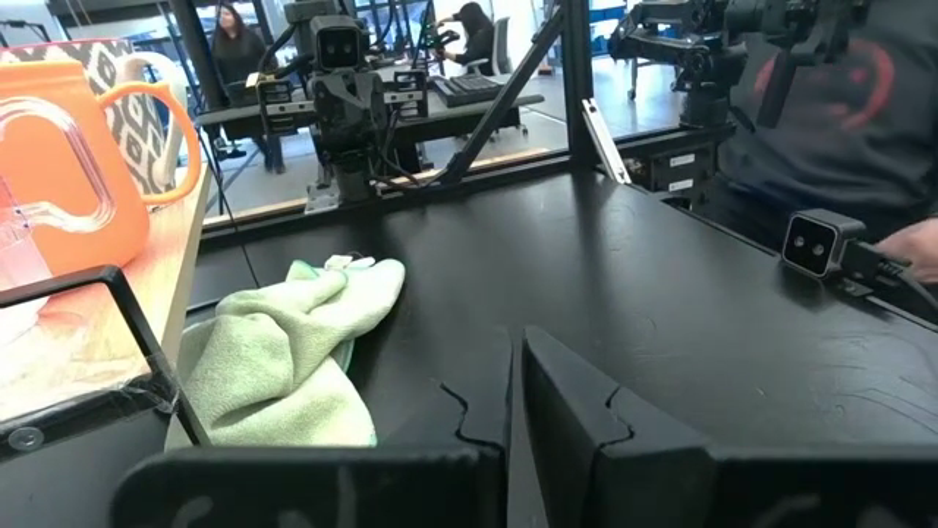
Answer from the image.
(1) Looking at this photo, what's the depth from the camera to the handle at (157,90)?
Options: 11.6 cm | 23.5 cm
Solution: 23.5 cm
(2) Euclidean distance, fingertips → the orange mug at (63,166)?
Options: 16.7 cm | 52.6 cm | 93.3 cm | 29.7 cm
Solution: 16.7 cm
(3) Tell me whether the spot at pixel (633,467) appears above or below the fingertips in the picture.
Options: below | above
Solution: below
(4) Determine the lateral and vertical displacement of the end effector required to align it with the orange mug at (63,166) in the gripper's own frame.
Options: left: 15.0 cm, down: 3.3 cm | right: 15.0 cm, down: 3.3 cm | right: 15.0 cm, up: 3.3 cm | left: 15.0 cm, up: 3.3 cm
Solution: left: 15.0 cm, up: 3.3 cm
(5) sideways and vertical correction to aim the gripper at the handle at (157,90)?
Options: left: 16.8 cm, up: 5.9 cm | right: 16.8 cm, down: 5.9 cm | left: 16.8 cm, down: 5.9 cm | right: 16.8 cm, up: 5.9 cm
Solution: left: 16.8 cm, up: 5.9 cm
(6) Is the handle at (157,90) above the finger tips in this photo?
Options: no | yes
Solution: yes
